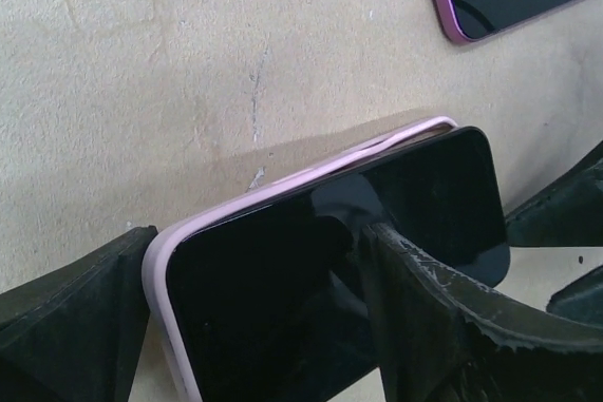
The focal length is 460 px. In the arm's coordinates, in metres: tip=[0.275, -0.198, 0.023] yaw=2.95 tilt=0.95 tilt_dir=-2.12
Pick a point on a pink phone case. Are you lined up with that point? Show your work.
Pink phone case: pixel (176, 233)
Spot straight below the gripper: (260, 235)
Gap right in the image ~ -0.028 m
Gap up in the image ~ 0.002 m
Image right, in the arm's axes = (cos(yaw), sin(yaw)) = (cos(2.95), sin(2.95)) = (-0.982, 0.190)
Image up, in the arm's axes = (-sin(yaw), cos(yaw)) = (-0.190, -0.982)
Move = gap right * image right + gap up * image up = -0.028 * (-0.982, 0.190) + 0.002 * (-0.190, -0.982) = (0.027, -0.007) m
Target = tip + move = (0.275, -0.198) + (0.027, -0.007) = (0.302, -0.205) m
Length of the move = sqrt(0.027**2 + (-0.007)**2) = 0.028 m
Lined up (within 0.02 m)? 0.028 >= 0.02, so no
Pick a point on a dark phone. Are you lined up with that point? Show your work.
Dark phone: pixel (263, 285)
Spot straight below the gripper: (260, 235)
Gap right in the image ~ -0.001 m
Gap up in the image ~ -0.015 m
Image right, in the arm's axes = (cos(yaw), sin(yaw)) = (cos(2.95), sin(2.95)) = (-0.982, 0.190)
Image up, in the arm's axes = (-sin(yaw), cos(yaw)) = (-0.190, -0.982)
Move = gap right * image right + gap up * image up = -0.001 * (-0.982, 0.190) + (-0.015) * (-0.190, -0.982) = (0.004, 0.015) m
Target = tip + move = (0.275, -0.198) + (0.004, 0.015) = (0.279, -0.183) m
Length of the move = sqrt(0.004**2 + 0.015**2) = 0.016 m
Lined up (within 0.02 m)? 0.016 < 0.02, so yes
